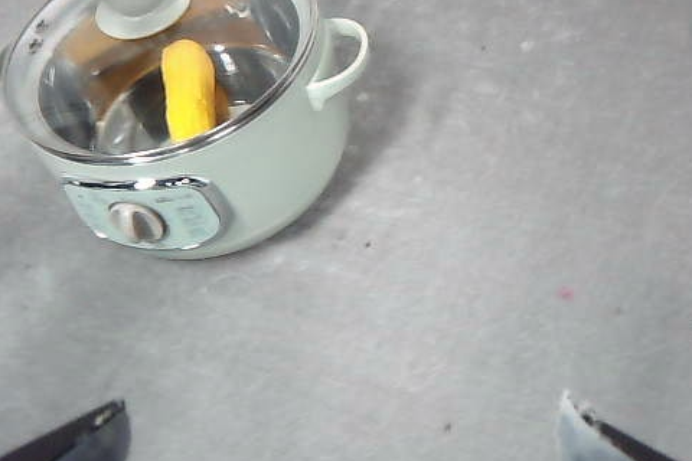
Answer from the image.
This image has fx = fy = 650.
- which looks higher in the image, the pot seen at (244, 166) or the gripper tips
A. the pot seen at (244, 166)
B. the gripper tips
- A
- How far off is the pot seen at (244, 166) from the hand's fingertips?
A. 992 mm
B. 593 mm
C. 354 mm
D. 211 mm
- C
